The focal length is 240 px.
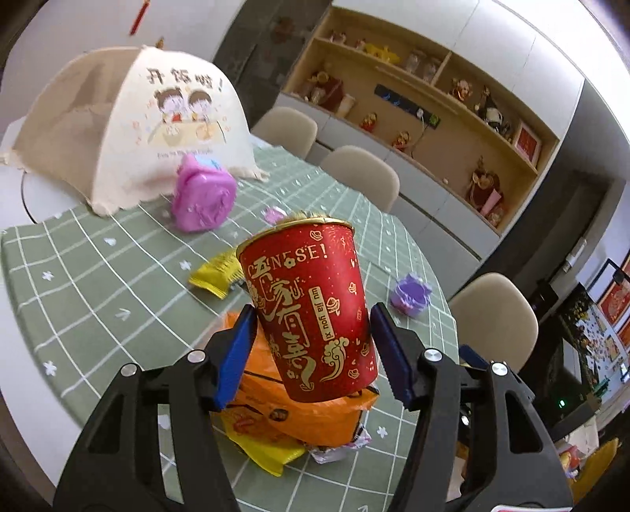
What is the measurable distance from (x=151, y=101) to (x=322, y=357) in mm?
422

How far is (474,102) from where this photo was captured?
990 mm

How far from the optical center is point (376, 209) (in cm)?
77.9

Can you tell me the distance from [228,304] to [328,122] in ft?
4.506

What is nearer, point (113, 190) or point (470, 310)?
point (113, 190)

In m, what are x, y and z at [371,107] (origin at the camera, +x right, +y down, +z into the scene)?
(0.401, -0.982, 1.406)

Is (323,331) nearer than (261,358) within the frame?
Yes

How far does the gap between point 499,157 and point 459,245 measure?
27.54 inches

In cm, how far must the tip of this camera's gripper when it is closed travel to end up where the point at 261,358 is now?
6.3

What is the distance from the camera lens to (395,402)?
24.0cm

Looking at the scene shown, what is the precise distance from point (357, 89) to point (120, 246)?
1.712 m

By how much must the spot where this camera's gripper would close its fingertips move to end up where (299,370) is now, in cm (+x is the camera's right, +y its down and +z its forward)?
(-0.6, 1.7, -3.3)

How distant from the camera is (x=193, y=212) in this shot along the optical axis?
0.270 meters

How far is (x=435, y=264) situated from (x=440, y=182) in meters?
0.491

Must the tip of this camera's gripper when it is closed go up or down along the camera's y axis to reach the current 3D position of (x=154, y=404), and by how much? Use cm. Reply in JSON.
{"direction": "down", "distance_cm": 1.9}

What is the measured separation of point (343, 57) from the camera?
130.1cm

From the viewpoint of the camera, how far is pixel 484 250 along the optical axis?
3.861 ft

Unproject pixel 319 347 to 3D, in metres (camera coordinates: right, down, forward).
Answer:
(0.003, 0.040, 0.096)

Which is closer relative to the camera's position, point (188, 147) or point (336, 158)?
point (188, 147)

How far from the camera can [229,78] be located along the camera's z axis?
1.453 meters

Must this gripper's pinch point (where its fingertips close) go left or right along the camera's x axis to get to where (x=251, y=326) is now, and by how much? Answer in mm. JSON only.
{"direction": "left", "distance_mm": 28}

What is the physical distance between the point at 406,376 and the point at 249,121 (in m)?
1.826

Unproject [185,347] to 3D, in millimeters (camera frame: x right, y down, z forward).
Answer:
(-116, 88, 186)

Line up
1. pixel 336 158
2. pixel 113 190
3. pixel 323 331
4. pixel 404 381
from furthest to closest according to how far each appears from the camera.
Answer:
pixel 336 158 > pixel 113 190 > pixel 323 331 > pixel 404 381

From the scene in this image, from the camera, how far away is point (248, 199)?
1.422 feet

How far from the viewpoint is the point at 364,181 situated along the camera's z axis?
1.077m

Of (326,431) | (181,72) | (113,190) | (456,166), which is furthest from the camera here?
(456,166)
